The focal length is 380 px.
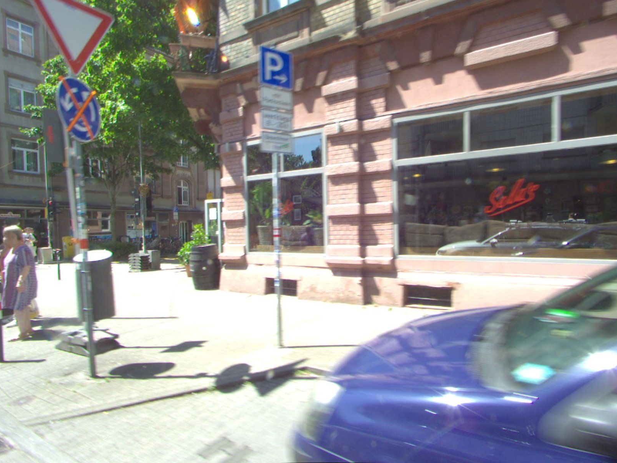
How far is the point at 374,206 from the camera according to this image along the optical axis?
648 cm

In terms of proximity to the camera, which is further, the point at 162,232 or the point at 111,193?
the point at 162,232

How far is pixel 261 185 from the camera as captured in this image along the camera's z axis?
870 cm

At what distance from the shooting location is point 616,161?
881 centimetres

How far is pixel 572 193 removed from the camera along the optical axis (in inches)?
326

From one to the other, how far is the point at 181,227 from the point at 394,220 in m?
30.2

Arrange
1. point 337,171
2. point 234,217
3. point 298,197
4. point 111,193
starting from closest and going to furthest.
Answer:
point 337,171
point 234,217
point 298,197
point 111,193

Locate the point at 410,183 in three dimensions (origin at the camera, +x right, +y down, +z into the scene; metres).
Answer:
(3.21, -1.45, 11.68)

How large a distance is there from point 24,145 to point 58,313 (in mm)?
23543

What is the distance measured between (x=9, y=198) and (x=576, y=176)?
94.5 ft

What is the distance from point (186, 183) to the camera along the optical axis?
1361 inches

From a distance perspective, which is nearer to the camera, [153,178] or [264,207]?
[264,207]

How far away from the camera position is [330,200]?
6.89 metres

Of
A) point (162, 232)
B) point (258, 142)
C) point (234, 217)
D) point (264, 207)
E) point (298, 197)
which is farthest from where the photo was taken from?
point (162, 232)

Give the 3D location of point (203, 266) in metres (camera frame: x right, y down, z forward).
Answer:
(-2.37, 0.75, 8.68)

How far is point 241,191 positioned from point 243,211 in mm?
408

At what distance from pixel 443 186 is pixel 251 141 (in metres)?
8.23

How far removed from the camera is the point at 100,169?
28.5m

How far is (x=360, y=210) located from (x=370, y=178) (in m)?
0.56

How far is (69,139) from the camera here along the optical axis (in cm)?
405

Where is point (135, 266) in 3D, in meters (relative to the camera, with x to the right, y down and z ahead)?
(-6.80, 1.34, 15.32)

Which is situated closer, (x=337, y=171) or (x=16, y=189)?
(x=337, y=171)

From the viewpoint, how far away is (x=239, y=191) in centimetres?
821
